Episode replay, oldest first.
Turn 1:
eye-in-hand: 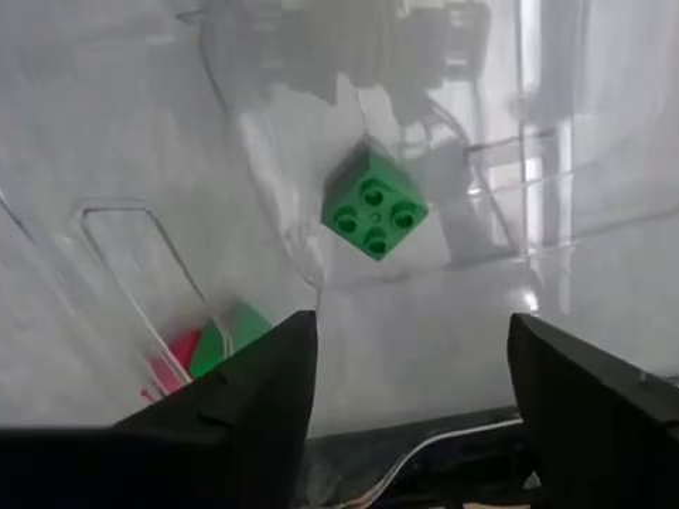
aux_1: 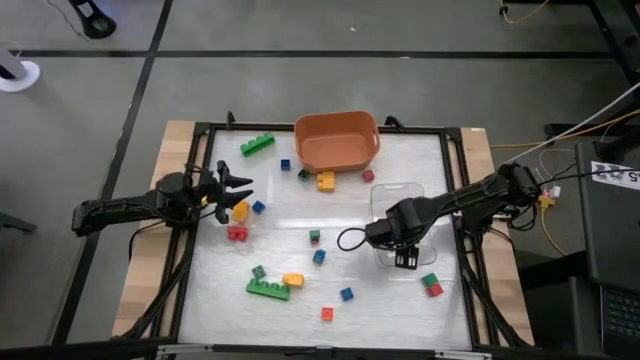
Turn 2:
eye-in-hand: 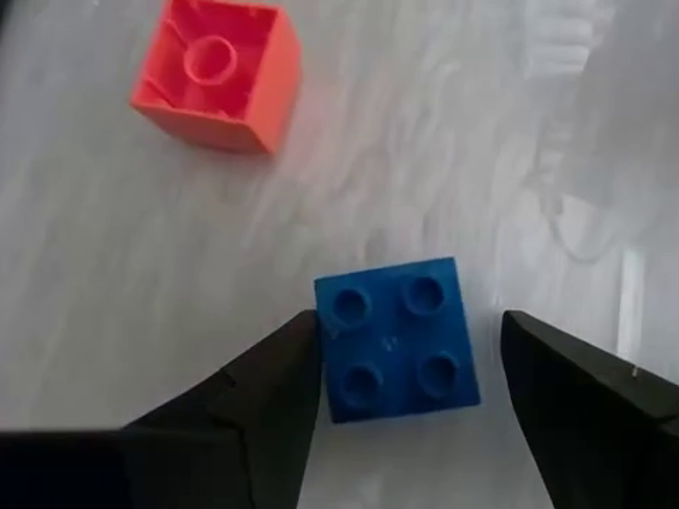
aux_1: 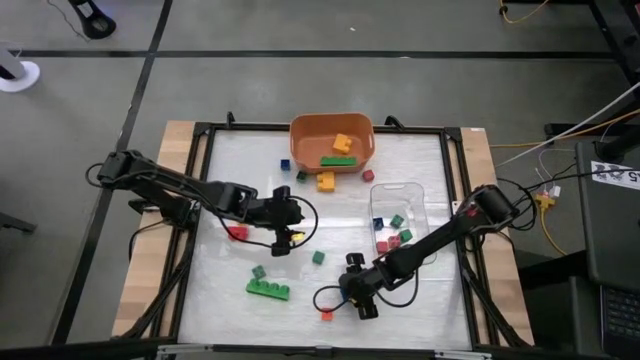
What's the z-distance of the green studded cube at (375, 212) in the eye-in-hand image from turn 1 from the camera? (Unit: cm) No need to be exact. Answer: 19
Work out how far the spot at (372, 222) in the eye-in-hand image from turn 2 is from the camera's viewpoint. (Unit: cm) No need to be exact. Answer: 12
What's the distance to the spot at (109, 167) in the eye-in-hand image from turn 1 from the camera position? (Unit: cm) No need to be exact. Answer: 21
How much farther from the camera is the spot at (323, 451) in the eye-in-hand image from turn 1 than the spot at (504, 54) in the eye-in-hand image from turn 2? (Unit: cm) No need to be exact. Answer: 19
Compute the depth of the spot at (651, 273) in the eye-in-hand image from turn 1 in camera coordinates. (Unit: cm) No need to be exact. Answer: 23
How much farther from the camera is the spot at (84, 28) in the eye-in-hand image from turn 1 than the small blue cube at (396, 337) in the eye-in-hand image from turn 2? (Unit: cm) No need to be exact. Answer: 8
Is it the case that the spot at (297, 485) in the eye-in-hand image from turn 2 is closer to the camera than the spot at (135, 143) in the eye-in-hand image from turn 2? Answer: Yep
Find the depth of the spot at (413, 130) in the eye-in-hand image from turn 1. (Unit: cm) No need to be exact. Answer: 19
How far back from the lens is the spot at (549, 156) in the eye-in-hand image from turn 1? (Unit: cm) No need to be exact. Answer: 20
